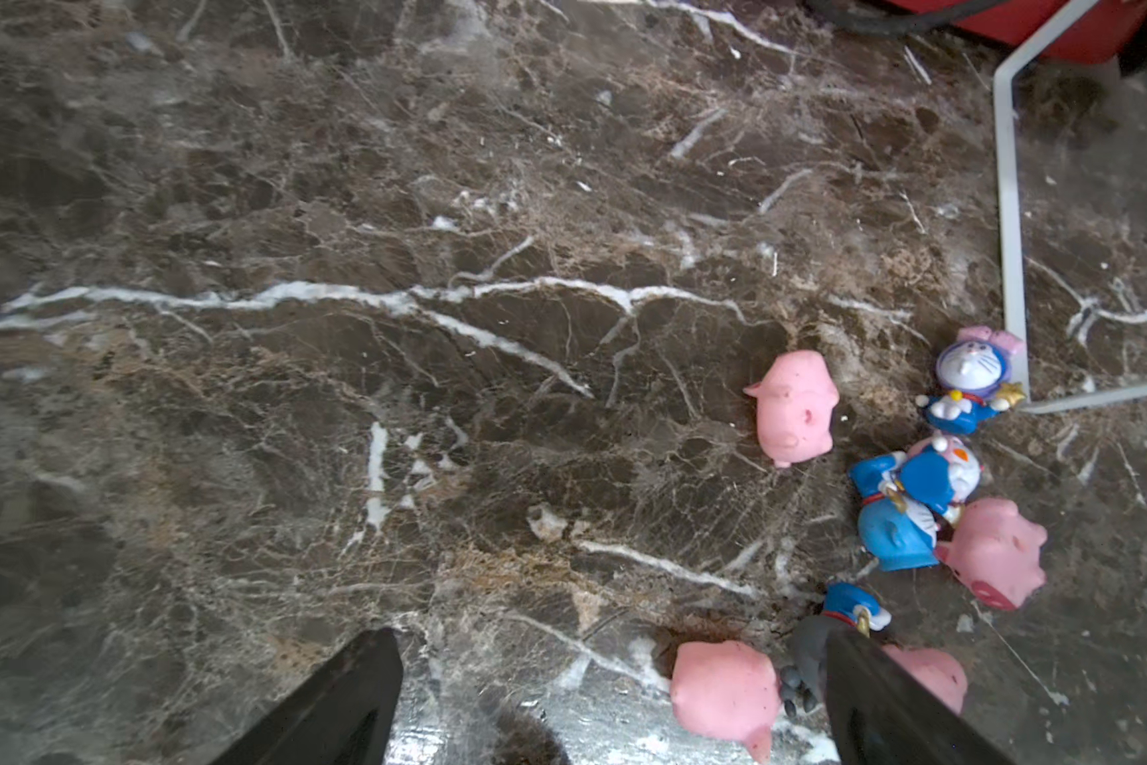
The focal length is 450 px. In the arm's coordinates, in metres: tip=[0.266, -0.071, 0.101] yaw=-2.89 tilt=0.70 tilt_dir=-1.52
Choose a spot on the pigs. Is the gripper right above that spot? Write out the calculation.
Pigs: pixel (725, 691)
Where the gripper would land: (573, 579)
Offset right in the picture ≈ 0.054 m
Offset up in the picture ≈ -0.035 m
Picture right, in the arm's axes = (cos(yaw), sin(yaw)) = (cos(-2.89), sin(-2.89)) = (-0.969, -0.249)
Picture up, in the arm's axes = (-sin(yaw), cos(yaw)) = (0.249, -0.969)
Move = offset right × picture right + offset up × picture up = 0.054 × (-0.969, -0.249) + (-0.035) × (0.249, -0.969) = (-0.061, 0.020) m
New position = tip + move = (0.266, -0.071) + (-0.061, 0.020) = (0.205, -0.051) m
Length of the move = √((-0.061)² + 0.020²) = 0.064 m
Lined up (within 0.02 m)? 0.064 ≥ 0.02, so no
